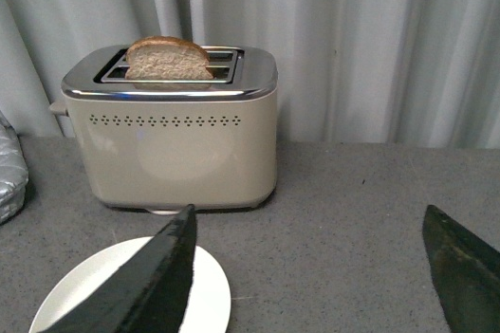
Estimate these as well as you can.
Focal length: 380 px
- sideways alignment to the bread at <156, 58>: 14.1 cm left
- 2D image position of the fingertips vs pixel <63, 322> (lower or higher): higher
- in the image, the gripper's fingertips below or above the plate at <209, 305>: above
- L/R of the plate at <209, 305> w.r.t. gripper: left
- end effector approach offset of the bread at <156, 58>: 33.4 cm
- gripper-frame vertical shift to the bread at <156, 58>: 7.4 cm down
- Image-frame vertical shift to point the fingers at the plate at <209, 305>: down
